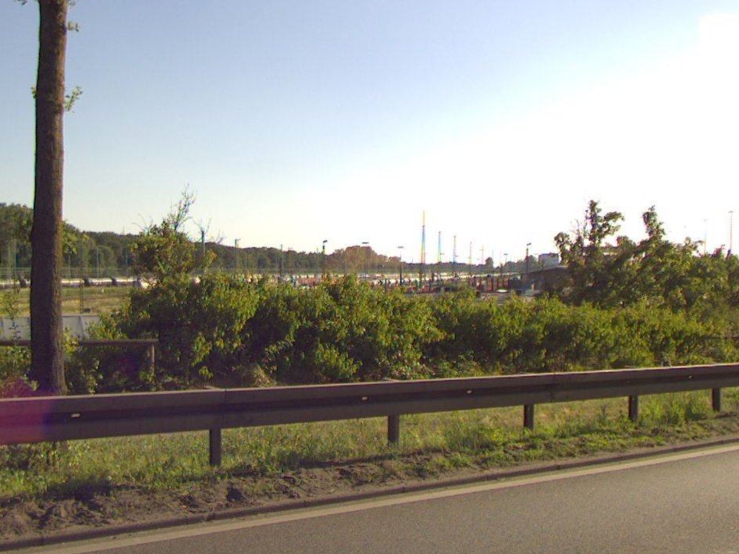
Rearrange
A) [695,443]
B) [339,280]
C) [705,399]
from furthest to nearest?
[339,280] → [705,399] → [695,443]

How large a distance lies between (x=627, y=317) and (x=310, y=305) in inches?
354

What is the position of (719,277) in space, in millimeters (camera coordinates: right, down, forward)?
(10590, 39, 26112)

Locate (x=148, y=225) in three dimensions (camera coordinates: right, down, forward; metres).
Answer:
(-4.92, -1.14, 16.61)

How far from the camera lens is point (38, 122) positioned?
579 cm

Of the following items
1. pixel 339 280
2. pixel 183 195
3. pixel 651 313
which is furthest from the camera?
pixel 651 313

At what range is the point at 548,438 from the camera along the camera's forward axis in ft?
27.0

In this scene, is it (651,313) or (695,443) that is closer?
(695,443)

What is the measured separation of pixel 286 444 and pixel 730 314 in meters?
18.2

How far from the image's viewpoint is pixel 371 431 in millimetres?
8186

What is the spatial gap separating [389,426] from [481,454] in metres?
0.88

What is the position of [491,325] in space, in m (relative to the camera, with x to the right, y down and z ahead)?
(2.16, 0.87, 14.77)

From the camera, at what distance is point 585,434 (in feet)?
28.2

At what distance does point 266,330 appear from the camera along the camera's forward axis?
39.9ft

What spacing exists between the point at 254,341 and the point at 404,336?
2861 mm

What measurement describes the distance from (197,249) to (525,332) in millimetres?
7109

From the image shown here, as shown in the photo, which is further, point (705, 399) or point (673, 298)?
point (673, 298)

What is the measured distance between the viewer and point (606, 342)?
56.0 feet

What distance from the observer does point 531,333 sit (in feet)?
50.5

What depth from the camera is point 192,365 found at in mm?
10400

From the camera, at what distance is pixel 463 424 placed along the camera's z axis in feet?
29.1

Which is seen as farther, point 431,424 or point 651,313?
point 651,313

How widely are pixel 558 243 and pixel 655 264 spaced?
468 centimetres
